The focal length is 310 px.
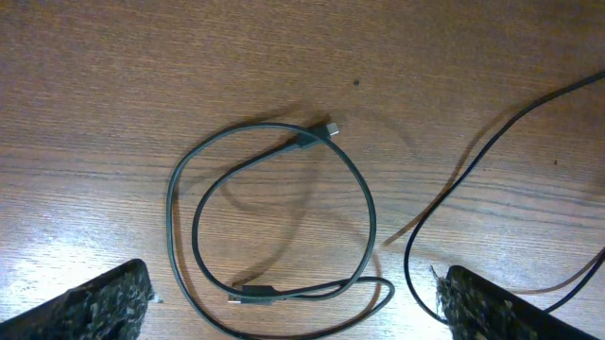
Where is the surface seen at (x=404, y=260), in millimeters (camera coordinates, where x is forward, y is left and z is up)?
(256, -84, -75)

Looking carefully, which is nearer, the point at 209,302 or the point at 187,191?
the point at 187,191

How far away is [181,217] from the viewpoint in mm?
236

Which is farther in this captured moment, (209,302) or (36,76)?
(209,302)

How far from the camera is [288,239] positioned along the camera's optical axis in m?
0.245

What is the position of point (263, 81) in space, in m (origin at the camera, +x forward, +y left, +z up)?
(0.214, 0.028, 0.062)

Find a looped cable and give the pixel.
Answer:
(171, 212)

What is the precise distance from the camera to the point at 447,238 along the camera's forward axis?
25.3 cm

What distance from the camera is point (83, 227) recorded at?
23.3cm

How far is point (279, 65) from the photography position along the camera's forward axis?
0.694 ft

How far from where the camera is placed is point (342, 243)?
249 mm

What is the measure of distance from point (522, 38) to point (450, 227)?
0.149m

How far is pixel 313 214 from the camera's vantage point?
0.791ft

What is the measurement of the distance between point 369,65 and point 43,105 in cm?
22.8

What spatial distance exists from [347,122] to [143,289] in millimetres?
171

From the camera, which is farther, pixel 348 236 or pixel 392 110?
pixel 348 236

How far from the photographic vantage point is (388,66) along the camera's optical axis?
0.215m

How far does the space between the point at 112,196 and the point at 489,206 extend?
29.5cm
